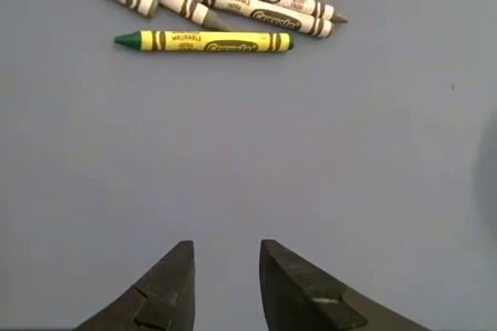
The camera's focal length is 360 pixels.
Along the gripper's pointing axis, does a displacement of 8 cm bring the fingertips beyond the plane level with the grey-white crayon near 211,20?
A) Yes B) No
B
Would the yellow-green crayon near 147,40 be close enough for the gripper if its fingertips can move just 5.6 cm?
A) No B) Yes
A
